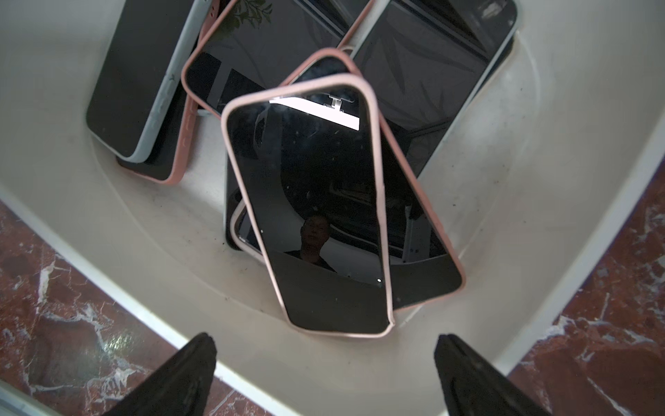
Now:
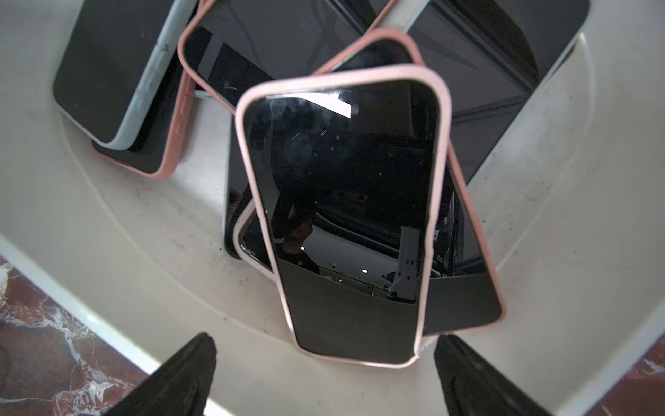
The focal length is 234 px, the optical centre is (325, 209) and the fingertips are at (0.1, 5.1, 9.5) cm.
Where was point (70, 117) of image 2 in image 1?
[99, 139]
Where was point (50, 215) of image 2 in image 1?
[86, 216]
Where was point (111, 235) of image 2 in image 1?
[132, 232]
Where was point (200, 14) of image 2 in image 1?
[200, 45]
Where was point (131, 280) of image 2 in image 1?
[148, 266]
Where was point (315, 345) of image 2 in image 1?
[304, 322]
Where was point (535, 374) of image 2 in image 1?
[486, 329]
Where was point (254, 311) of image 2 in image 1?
[252, 295]
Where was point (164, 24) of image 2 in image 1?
[172, 57]
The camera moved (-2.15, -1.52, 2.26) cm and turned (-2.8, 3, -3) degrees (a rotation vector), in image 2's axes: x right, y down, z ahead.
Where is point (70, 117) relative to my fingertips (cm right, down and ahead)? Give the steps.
In image 1: (99, 139)
Lens distortion: small
Without the rotation = (99, 139) rotated by (2.8, -3, 3) degrees = (74, 109)
Parallax in y = 109 - 117 = -8 px, too small to triangulate
Estimated depth ≈ 15.6 cm
Right of the camera ≈ -17.1 cm
Down from the camera ≈ -5.7 cm
Offset = (right, down, depth) - fingertips = (-17.1, -5.7, 15.6) - (0.1, 5.1, 9.5) = (-17.2, -10.8, 6.1) cm
Between the fingers? no
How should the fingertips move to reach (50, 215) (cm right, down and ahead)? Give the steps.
In image 1: (86, 216)
Lens distortion: small
Without the rotation = (86, 216) rotated by (2.8, -3, 3) degrees = (60, 191)
Parallax in y = 191 - 215 = -24 px
Pixels from centre = 191 - 209 = -18 px
Depth = (focal length × move down - pixels from centre × move ahead) / parallax = (234 × (-1.52) - (-18) × 2.26) / (-24) = (-355.68 - (-40.68)) / (-24) = -315 / (-24) = 13.1 cm
Right of the camera = (x - centre x) × depth / focal length = (50 - 325) × 13.1 / 234 = -15.4 cm
Down from the camera = (y - centre y) × depth / focal length = (215 - 209) × 13.1 / 234 = 0.3 cm
Offset = (right, down, depth) - fingertips = (-15.4, 0.3, 13.1) - (0.1, 5.1, 9.5) = (-15.5, -4.8, 3.6) cm
Between the fingers? no
